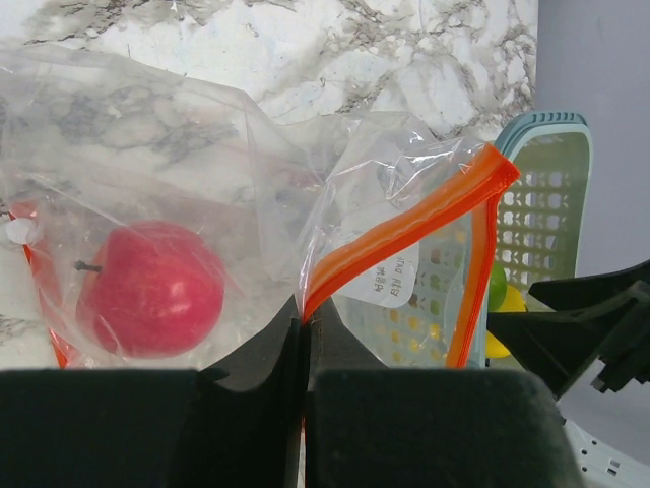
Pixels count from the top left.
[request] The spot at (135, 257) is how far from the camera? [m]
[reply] 0.221
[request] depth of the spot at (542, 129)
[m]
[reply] 0.287
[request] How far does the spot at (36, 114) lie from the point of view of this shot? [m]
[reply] 0.235
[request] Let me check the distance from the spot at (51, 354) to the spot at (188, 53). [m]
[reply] 0.228
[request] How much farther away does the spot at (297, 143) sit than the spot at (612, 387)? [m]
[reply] 0.074
